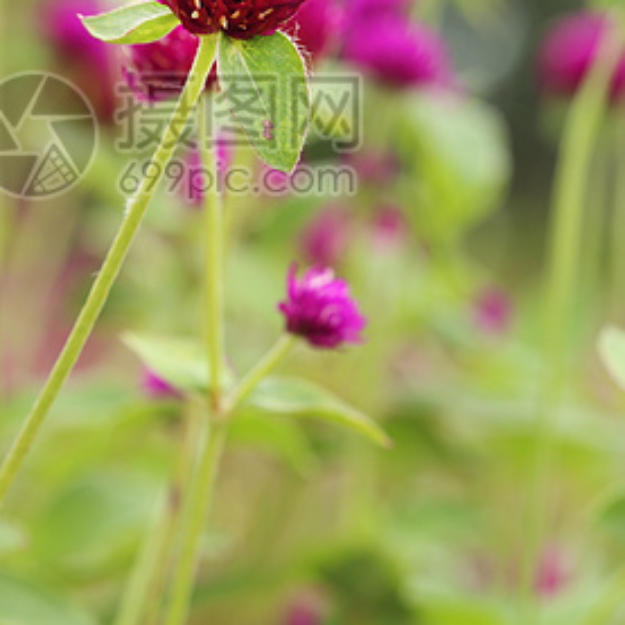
Query: From the image, estimate how long the leaf pair at flower base at (240,77) really is. Give it in cm.
Result: close to 3.1 centimeters
Query: What's the distance to the leaf pair at flower base at (240,77) from the camera position, in cm?
Result: It's roughly 27.2 centimeters from the lens.
Query: Identify the one closer to the camera: the green leaf at (314,405) or the green stem at (86,314).
Result: The green stem is closer.
